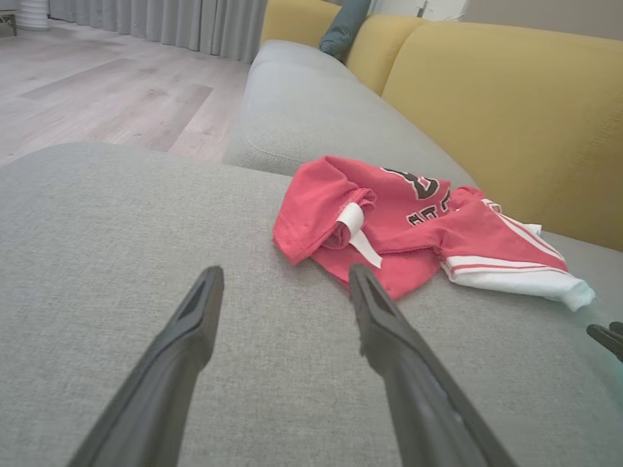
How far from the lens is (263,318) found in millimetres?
209

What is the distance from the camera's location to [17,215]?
23.3cm

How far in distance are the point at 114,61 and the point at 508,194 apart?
8.493ft

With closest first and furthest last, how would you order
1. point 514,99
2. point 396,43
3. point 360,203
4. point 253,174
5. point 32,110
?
point 360,203, point 253,174, point 514,99, point 32,110, point 396,43

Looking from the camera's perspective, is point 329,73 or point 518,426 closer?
point 518,426

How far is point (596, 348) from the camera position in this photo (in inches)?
10.90

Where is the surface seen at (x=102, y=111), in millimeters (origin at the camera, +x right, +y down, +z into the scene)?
(-950, -556, 1368)

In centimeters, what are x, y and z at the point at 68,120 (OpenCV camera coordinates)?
(-99.3, -46.5, 121.2)

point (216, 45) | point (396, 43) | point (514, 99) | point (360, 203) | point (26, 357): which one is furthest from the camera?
point (216, 45)

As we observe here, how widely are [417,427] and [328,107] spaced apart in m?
0.848

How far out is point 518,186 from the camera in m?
0.697

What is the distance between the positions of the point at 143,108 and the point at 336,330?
1.717 m

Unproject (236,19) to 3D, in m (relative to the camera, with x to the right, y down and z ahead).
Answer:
(-0.756, -2.160, 3.185)

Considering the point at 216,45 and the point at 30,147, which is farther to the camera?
the point at 216,45

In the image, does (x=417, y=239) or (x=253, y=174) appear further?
(x=253, y=174)

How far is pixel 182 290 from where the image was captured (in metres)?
0.210

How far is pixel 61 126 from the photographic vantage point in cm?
115.0

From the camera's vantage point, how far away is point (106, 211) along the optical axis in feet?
0.856

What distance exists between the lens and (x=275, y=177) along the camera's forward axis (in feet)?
1.364

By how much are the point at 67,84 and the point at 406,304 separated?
6.701ft

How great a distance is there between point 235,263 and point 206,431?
123 mm

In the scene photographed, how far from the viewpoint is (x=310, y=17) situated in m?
2.399

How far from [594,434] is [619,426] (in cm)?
3.0
